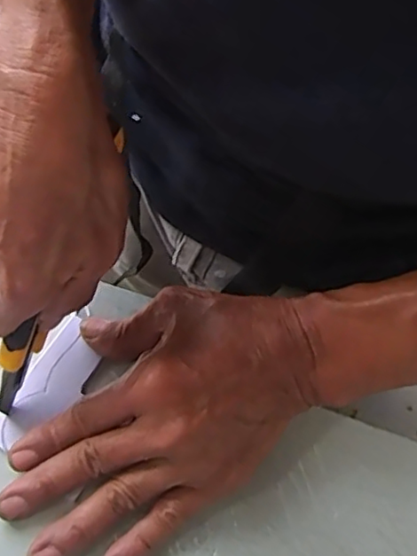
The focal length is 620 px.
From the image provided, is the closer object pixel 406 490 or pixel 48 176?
pixel 48 176

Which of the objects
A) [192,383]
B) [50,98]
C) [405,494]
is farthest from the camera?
[405,494]

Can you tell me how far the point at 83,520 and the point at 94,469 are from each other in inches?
0.95

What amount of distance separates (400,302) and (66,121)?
0.558 ft

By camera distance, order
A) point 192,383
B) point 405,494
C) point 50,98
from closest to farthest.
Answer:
point 50,98, point 192,383, point 405,494

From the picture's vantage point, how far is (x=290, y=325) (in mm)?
314

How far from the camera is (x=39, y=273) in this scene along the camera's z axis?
26.8 centimetres

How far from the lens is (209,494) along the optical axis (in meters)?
0.308

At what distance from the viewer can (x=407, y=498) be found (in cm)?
34.0

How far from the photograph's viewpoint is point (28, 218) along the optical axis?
261 mm

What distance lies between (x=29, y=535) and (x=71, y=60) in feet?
0.753

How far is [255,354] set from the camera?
30.7 centimetres

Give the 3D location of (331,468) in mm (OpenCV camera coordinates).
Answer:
(66, 103, 344)

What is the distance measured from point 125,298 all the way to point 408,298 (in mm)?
170

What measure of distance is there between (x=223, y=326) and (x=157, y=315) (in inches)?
1.65

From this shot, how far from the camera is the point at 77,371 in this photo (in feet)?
1.157

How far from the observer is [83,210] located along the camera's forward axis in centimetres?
26.4

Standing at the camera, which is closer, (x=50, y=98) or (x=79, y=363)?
(x=50, y=98)

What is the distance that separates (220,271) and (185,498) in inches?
6.97

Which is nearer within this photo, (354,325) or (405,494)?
(354,325)

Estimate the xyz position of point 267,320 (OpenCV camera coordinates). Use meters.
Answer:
(0.030, 0.021, 0.317)

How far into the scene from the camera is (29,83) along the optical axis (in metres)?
0.245

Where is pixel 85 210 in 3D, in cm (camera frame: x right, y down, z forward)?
(-5.3, -2.9, 26.4)
